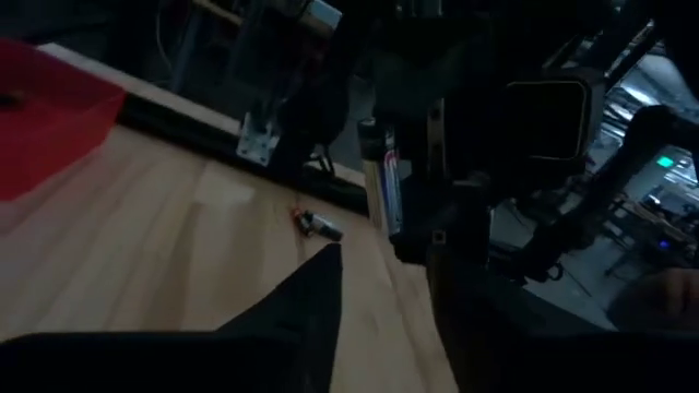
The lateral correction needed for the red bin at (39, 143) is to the left.
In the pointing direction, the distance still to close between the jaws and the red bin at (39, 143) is 7.9 inches.
